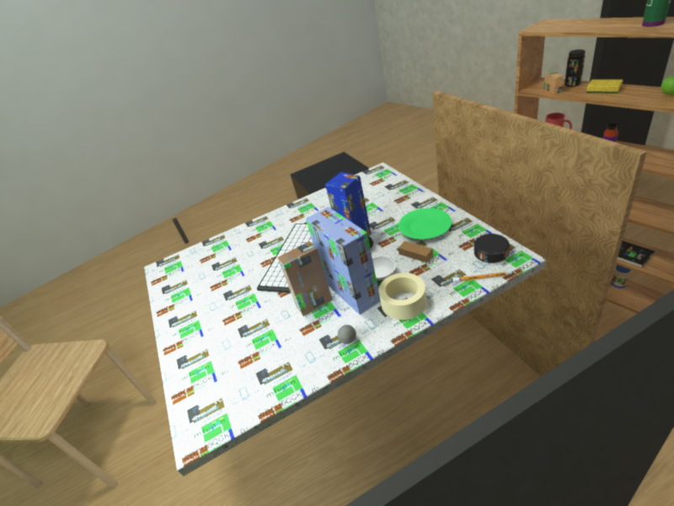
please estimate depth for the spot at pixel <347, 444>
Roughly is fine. 1.64 meters
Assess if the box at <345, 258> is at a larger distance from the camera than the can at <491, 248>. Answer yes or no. no
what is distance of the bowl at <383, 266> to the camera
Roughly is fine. 1.09 meters
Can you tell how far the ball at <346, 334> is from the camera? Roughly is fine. 0.89 meters
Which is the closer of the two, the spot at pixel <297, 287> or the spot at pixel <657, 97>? the spot at pixel <297, 287>
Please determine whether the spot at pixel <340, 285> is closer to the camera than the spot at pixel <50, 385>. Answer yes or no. yes
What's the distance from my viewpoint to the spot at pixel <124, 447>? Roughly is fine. 1.85 meters
